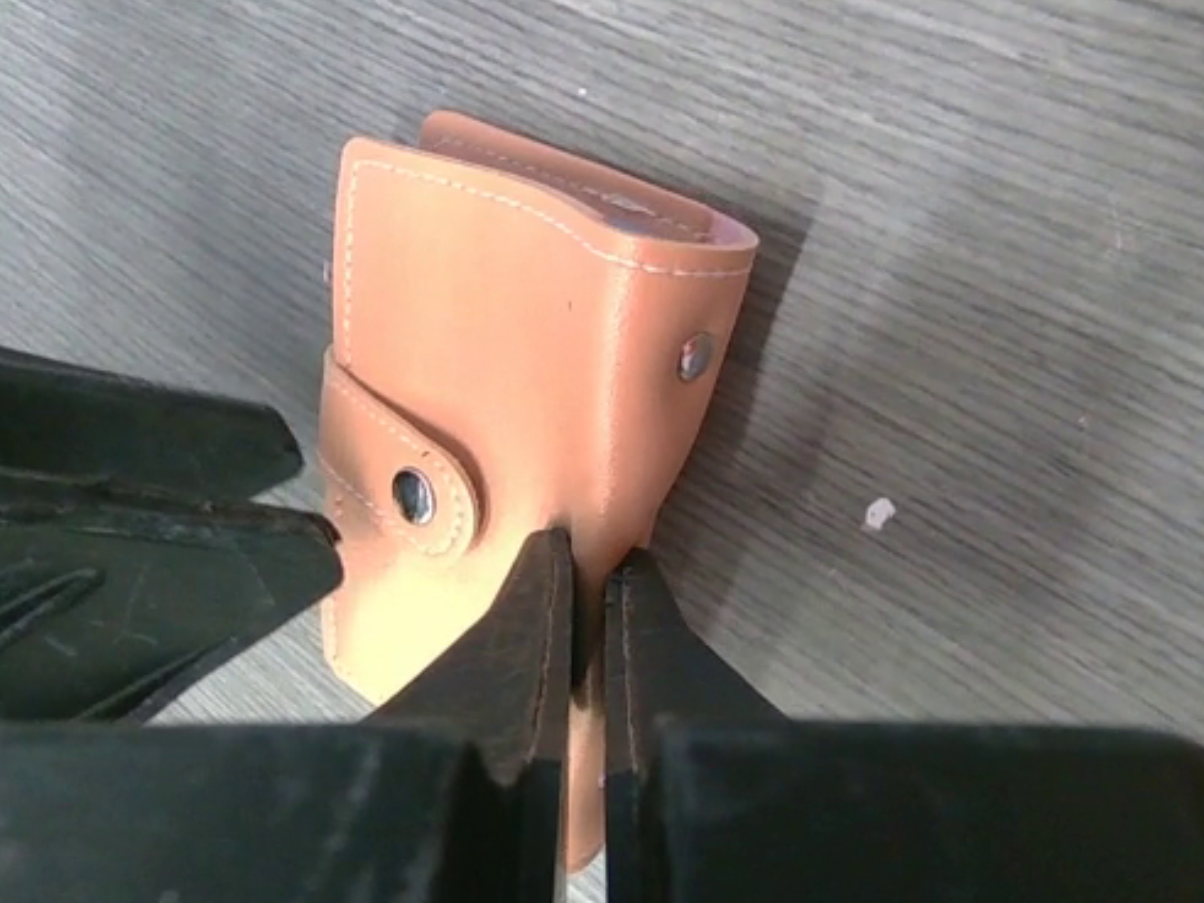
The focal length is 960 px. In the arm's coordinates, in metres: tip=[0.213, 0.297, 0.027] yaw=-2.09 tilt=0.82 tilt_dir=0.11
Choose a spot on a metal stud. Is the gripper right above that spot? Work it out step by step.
Metal stud: at (408, 487)
Spot straight below the gripper: (640, 539)
Gap right in the picture: about -0.033 m
Gap up in the picture: about 0.009 m
Picture right, in the arm's axes = (cos(yaw), sin(yaw)) = (cos(-2.09), sin(-2.09)) = (-0.496, -0.868)
Picture up, in the arm's axes = (-sin(yaw), cos(yaw)) = (0.868, -0.496)
Move = gap right * picture right + gap up * picture up = -0.033 * (-0.496, -0.868) + 0.009 * (0.868, -0.496) = (0.024, 0.024) m
Goal = tip + move = (0.213, 0.297) + (0.024, 0.024) = (0.237, 0.321) m
Distance to move = sqrt(0.024^2 + 0.024^2) = 0.034 m
Lined up (within 0.02 m)? 0.034 >= 0.02, so no
